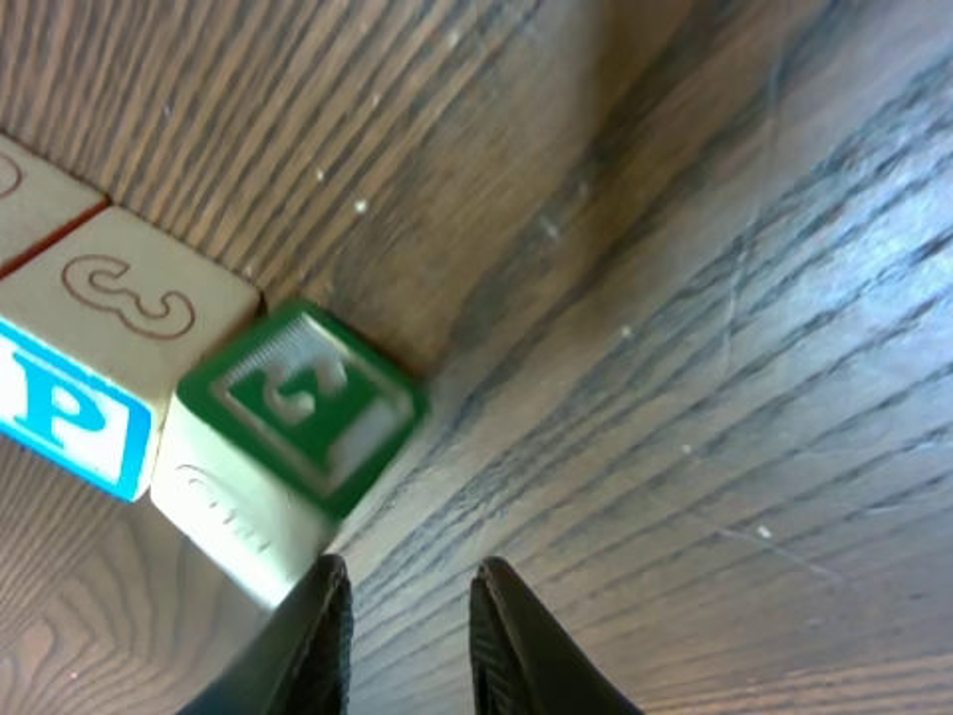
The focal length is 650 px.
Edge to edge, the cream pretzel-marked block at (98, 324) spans 1.2 inches.
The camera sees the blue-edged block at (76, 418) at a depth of 3.9 inches.
